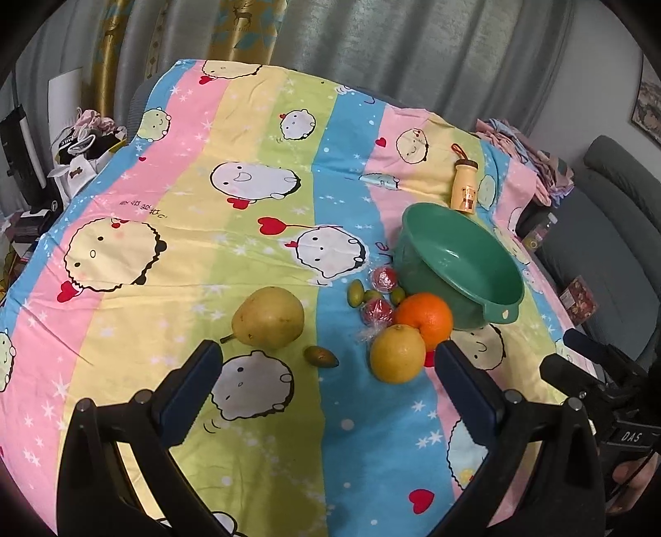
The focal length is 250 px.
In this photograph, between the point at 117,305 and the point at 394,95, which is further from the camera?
the point at 394,95

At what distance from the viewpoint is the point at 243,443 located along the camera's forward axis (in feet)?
0.50

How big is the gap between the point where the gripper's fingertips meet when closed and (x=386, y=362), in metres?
0.10

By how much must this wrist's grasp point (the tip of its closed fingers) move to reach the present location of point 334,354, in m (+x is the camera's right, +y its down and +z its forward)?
(0.003, 0.048, 0.107)

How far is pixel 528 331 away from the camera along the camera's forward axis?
0.34 metres

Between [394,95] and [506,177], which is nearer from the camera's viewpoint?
[506,177]

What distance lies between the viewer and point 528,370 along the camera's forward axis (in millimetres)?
272

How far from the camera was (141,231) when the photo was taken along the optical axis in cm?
26.2

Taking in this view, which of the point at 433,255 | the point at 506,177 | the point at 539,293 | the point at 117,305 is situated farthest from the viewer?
the point at 506,177

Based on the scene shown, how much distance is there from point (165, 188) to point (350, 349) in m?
0.37

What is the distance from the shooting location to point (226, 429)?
0.15 m

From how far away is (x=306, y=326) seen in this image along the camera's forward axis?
0.25m

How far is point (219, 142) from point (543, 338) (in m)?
0.78

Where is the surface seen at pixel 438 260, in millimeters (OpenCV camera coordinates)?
(179, -16, 397)

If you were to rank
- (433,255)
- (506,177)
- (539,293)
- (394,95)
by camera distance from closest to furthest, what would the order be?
(433,255) → (539,293) → (506,177) → (394,95)

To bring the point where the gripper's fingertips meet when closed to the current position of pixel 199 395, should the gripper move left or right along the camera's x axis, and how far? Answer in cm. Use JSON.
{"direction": "left", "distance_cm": 5.0}

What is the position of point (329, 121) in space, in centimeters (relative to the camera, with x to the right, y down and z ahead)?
(-0.5, -32.9, 49.2)

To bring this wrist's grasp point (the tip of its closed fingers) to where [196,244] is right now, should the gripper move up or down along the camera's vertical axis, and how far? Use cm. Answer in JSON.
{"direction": "up", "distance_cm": 6.6}

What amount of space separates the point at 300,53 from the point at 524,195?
897mm

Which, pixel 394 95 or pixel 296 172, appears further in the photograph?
pixel 394 95

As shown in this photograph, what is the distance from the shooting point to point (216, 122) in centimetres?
44.0

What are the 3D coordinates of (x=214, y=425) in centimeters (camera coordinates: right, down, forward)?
(-8.8, 11.7, 15.0)

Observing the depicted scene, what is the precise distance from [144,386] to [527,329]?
1.788ft

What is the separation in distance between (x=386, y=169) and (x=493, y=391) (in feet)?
1.89

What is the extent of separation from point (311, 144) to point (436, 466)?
596 millimetres

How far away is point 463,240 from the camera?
39.9cm

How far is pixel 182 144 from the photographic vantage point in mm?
431
